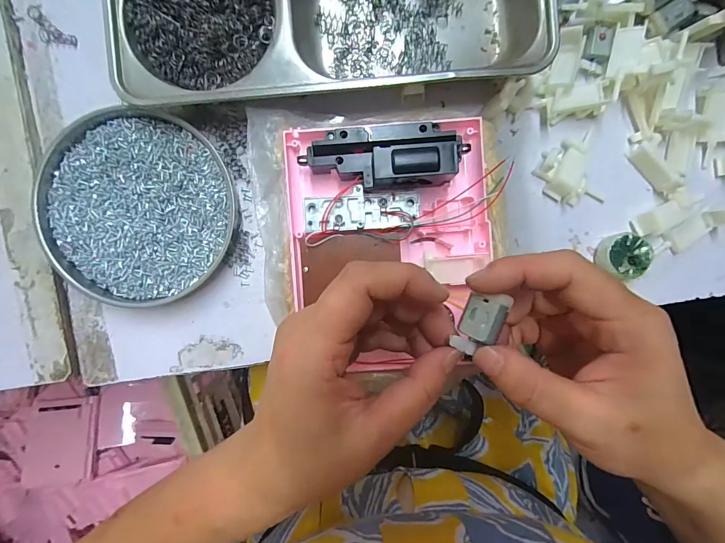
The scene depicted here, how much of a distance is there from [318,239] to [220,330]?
0.380 feet

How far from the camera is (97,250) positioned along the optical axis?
261 mm

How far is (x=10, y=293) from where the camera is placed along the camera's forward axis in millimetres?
271

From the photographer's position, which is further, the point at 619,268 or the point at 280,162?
the point at 619,268

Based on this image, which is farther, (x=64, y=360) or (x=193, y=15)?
(x=64, y=360)

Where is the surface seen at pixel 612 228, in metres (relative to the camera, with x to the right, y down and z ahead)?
(0.195, -0.033, 0.284)

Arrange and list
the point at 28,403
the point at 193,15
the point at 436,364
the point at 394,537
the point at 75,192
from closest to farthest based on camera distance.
the point at 436,364 → the point at 394,537 → the point at 193,15 → the point at 75,192 → the point at 28,403

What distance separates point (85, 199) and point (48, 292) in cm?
7.6

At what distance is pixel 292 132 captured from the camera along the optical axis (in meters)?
0.241

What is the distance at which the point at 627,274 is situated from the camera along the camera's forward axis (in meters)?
0.266

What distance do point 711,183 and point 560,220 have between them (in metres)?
0.119

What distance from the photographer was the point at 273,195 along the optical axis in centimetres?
24.6

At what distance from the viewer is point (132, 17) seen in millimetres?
232

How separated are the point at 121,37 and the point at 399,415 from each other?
28.2cm

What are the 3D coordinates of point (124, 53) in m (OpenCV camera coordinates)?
(-0.152, -0.139, 0.233)

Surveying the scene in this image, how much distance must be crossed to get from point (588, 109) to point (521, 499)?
0.983ft

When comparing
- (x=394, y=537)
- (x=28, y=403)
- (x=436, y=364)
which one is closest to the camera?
(x=436, y=364)

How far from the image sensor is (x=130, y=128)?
0.258 m

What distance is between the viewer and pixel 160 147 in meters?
0.261

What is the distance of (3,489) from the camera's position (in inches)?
32.76

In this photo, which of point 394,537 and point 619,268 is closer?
point 394,537

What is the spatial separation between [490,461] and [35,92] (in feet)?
1.546

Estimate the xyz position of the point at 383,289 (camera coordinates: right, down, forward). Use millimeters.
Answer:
(9, 8, 151)
